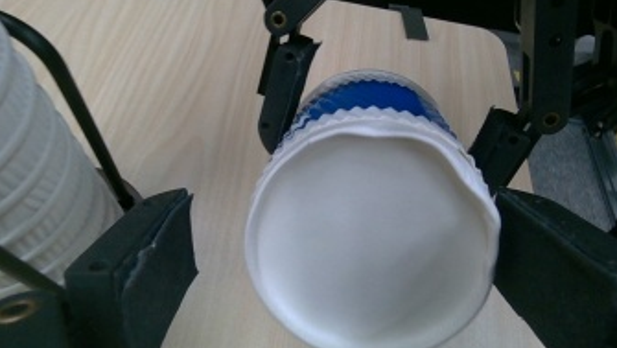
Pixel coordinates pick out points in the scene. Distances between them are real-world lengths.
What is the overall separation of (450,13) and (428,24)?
104.9 centimetres

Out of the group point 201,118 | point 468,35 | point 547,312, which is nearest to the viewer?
point 547,312

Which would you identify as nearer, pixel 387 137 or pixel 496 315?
pixel 387 137

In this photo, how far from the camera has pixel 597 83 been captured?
0.381 ft

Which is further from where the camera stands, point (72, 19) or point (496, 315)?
point (72, 19)

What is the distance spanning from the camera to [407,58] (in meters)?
0.349

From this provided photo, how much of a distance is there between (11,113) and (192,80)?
7.69 inches

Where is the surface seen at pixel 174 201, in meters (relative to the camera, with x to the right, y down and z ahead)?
(-0.031, 0.006, 0.090)

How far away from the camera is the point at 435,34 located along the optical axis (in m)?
0.372

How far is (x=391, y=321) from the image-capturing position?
0.100m

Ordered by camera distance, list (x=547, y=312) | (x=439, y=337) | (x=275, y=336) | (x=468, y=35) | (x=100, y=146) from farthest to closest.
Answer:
1. (x=468, y=35)
2. (x=275, y=336)
3. (x=100, y=146)
4. (x=439, y=337)
5. (x=547, y=312)

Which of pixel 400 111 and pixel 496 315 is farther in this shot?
pixel 496 315

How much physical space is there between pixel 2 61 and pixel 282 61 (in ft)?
0.267

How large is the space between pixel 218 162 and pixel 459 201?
0.657 feet

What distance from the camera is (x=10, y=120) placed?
11.6cm

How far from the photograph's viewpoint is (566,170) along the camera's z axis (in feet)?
3.774

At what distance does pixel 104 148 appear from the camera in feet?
0.606

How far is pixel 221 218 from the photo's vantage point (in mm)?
243

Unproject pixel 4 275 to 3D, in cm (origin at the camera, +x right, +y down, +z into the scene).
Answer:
(-11.2, 3.7, 14.3)

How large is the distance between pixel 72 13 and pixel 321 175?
0.342 meters

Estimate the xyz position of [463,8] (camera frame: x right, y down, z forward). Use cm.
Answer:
(48.7, -52.2, 127.9)

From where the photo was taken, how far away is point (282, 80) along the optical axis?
0.133 meters

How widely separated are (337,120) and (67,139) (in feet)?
0.387
